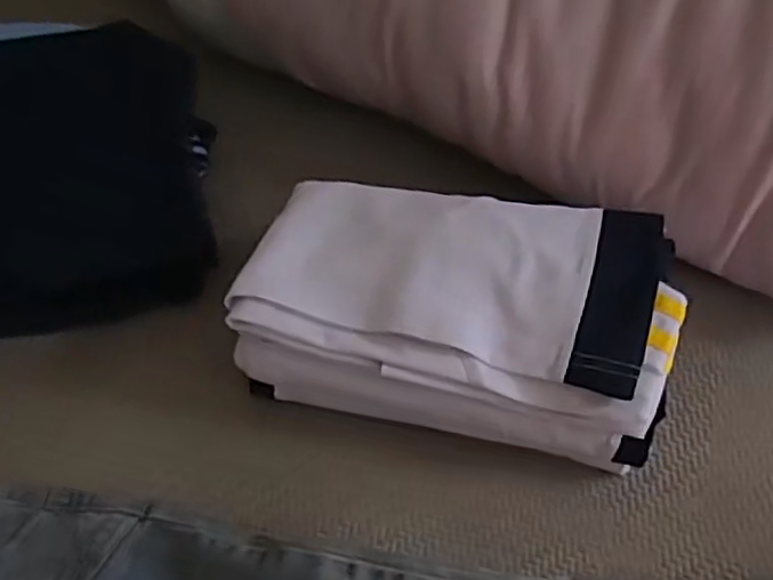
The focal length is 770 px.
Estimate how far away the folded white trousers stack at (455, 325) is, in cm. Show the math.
Edges: (239, 269), (672, 362)
Actual size ≈ 27.5 cm
Size in pixels = √((672 − 239)² + (362 − 269)²) = 443 px
Depth = focal length × actual size / size in pixels = 770 × 27.5 / 443 = 47.8 cm
